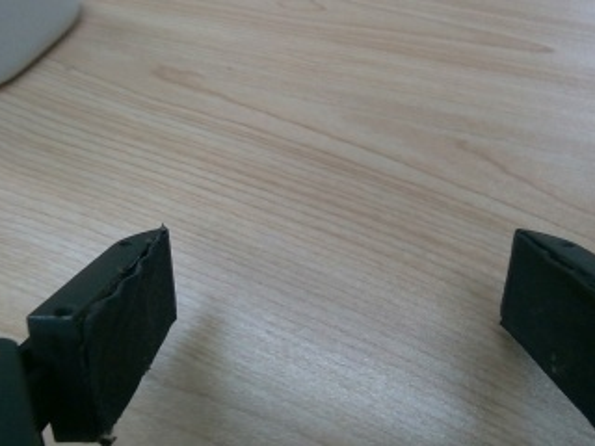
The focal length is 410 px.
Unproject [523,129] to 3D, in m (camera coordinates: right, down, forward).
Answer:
(0.076, -0.031, 0.134)

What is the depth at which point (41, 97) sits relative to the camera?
0.507 feet

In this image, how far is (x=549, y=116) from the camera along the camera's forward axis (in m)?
0.136

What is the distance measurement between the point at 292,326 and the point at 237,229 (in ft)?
0.111

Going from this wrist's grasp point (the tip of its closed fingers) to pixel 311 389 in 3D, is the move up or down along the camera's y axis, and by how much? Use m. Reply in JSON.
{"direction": "down", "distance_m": 0.034}

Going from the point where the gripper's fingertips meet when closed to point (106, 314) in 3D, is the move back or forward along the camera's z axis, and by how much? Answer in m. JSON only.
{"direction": "back", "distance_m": 0.049}

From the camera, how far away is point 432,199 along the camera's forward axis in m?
0.122

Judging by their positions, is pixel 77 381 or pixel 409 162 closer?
pixel 77 381

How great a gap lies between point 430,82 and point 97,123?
12.2 centimetres

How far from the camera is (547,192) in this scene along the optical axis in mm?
121

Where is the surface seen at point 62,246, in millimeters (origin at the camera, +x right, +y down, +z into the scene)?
(-71, 7, 122)

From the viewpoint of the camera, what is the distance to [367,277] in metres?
0.111

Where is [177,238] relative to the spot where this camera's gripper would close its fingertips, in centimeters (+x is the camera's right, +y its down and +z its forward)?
(-4.6, -0.2, 0.9)

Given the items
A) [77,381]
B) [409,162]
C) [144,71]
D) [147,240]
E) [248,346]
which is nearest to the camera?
[77,381]

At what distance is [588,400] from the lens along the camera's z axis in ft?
0.218

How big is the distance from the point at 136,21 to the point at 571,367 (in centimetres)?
19.4

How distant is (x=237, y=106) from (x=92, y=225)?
0.063 meters

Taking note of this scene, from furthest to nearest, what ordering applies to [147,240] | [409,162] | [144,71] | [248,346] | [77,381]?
[144,71] > [409,162] > [248,346] > [147,240] > [77,381]

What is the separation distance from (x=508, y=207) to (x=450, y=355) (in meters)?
0.049

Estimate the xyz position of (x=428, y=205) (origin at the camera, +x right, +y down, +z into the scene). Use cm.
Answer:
(4.0, -0.5, 12.1)

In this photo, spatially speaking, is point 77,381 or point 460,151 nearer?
point 77,381

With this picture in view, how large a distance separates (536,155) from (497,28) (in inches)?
2.53

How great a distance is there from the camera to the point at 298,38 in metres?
0.163

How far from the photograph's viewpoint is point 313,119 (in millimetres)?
141

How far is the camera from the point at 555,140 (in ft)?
0.428

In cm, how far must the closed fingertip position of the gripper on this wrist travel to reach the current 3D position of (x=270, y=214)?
2.4

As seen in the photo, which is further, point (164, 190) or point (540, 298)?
point (164, 190)
